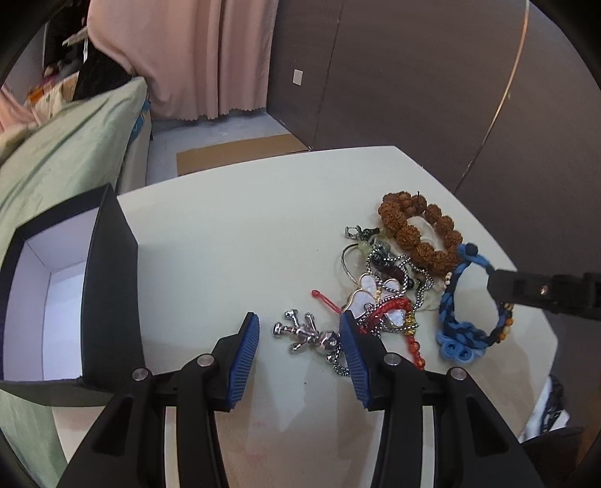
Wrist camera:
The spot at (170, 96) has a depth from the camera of 1.002 metres.
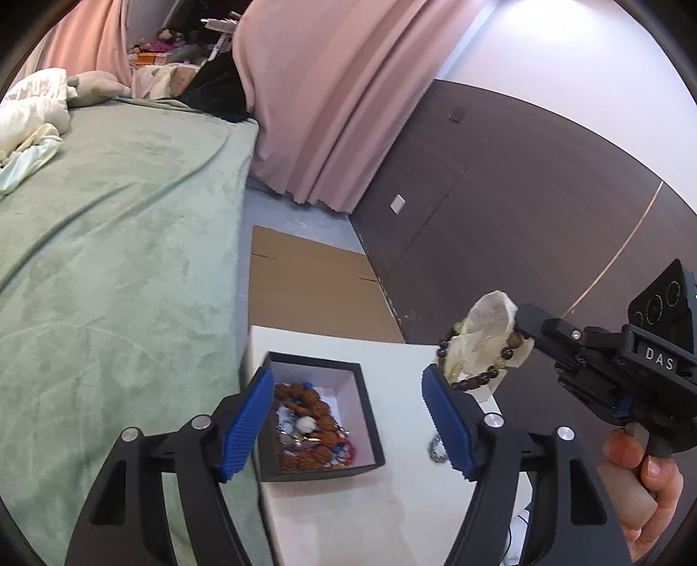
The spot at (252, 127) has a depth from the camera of 1.014 metres.
